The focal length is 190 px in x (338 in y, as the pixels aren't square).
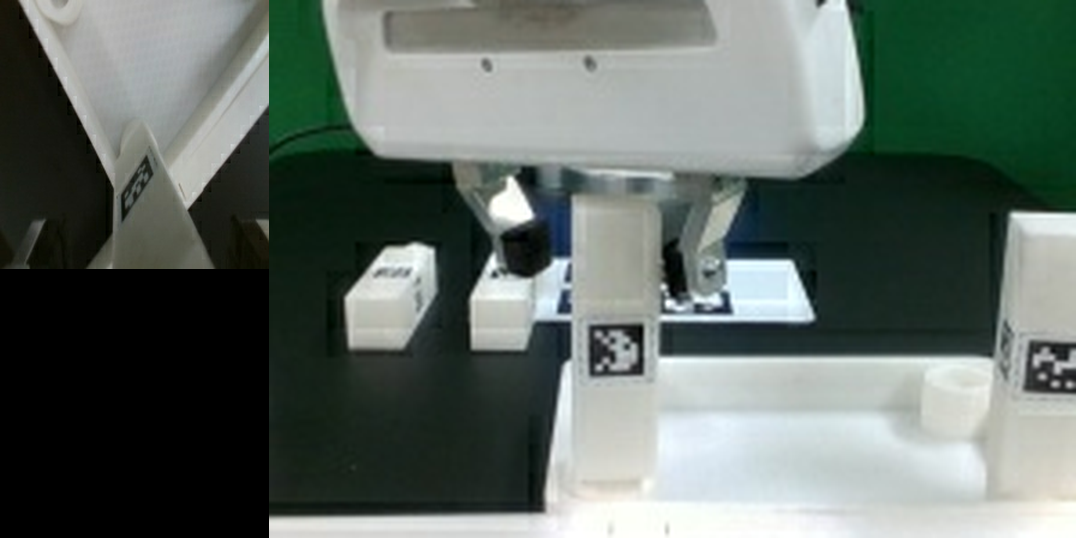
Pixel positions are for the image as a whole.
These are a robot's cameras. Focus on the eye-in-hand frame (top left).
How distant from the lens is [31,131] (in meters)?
0.18

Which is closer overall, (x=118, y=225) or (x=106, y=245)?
(x=118, y=225)

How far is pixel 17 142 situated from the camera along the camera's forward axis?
17.7cm

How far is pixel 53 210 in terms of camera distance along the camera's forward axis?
18.7cm

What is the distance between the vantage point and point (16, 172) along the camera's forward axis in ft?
0.59

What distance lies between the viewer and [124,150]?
0.486 ft

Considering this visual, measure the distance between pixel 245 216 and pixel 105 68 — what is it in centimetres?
17.4

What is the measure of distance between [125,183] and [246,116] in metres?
0.12

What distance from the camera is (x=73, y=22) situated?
0.549 feet

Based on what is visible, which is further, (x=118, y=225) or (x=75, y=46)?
(x=75, y=46)

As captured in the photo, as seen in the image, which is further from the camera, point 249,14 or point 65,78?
point 249,14

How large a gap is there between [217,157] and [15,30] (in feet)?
0.62

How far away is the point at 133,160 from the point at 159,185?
41mm

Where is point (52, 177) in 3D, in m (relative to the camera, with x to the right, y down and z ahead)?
(-0.081, 0.024, 0.183)

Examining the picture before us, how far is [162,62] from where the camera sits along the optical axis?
0.587ft

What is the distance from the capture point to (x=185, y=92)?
0.604ft

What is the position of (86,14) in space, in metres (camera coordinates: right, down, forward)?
(-0.044, -0.059, 0.168)
